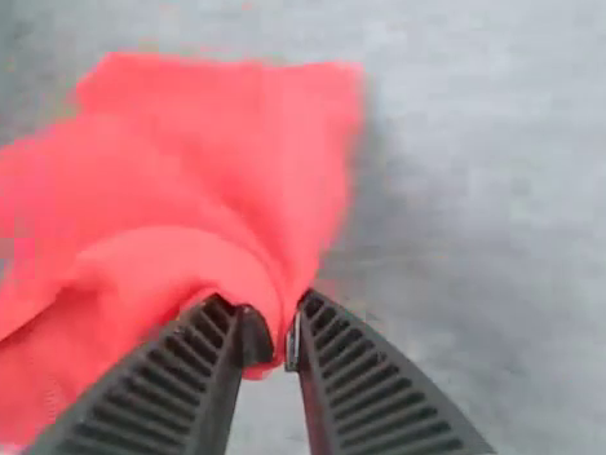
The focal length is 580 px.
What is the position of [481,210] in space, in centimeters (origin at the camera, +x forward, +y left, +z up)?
(35.3, -10.9, 1.1)

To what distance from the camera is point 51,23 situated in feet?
1.01

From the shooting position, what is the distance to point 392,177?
343mm

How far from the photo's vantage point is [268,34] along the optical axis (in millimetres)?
331

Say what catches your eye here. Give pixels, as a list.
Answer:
- red shirt (176, 184)

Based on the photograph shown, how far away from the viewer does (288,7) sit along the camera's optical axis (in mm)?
335

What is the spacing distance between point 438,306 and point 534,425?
0.09 m

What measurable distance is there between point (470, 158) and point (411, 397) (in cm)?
28.0

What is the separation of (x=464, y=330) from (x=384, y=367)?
0.846 feet

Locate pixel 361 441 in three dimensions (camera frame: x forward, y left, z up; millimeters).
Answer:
(89, -9, -32)

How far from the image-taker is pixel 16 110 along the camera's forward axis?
0.30 m

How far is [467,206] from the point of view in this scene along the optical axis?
35.1cm

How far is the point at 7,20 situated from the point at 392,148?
21.9cm

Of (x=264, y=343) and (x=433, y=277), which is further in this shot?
(x=433, y=277)

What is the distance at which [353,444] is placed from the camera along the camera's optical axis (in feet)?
0.29

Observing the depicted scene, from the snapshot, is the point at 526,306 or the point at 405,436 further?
the point at 526,306

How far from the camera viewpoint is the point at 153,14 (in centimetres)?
31.8

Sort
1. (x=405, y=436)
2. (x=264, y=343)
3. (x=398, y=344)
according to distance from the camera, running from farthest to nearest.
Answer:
(x=398, y=344) → (x=264, y=343) → (x=405, y=436)
